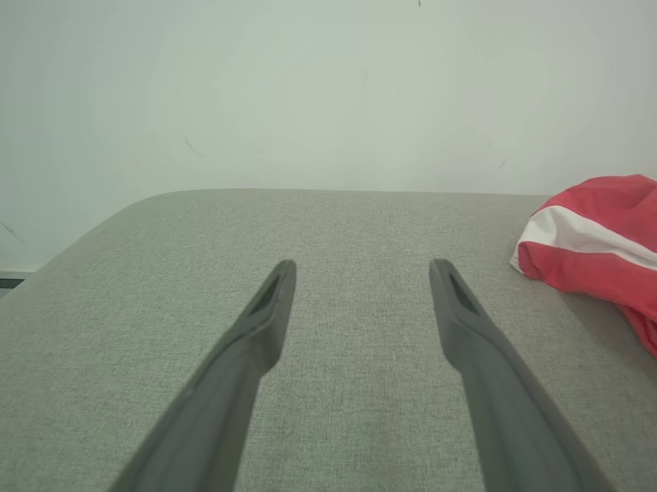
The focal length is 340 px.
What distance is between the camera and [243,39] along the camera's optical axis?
561mm

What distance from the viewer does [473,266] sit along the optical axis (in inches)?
11.50

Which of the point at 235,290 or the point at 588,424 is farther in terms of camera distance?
the point at 235,290

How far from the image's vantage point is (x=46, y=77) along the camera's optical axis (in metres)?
0.614

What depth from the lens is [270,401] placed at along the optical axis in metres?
0.200

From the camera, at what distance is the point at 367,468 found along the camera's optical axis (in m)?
0.167

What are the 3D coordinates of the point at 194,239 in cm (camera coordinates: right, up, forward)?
(-14.0, 0.6, 36.0)

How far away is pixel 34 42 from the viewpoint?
587mm

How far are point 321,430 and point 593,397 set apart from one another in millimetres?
171

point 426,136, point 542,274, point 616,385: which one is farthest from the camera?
point 426,136

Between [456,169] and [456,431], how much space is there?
542 millimetres

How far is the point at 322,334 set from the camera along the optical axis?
0.779 feet

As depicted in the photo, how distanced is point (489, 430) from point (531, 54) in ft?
2.166

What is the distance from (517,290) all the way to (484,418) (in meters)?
0.236

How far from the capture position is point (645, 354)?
204 millimetres

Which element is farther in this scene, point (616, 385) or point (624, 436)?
point (616, 385)

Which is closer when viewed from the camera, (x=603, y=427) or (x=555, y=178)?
(x=603, y=427)

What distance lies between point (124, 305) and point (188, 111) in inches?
18.04

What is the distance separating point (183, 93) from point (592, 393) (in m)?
0.697

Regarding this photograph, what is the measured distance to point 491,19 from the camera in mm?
510

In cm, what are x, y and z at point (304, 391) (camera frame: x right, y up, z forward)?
(-1.5, -9.1, 20.3)

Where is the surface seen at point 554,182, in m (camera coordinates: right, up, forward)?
(0.444, 0.128, 0.614)

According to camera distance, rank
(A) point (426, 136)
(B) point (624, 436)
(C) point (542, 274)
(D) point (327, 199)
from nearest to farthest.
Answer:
(B) point (624, 436) → (C) point (542, 274) → (D) point (327, 199) → (A) point (426, 136)
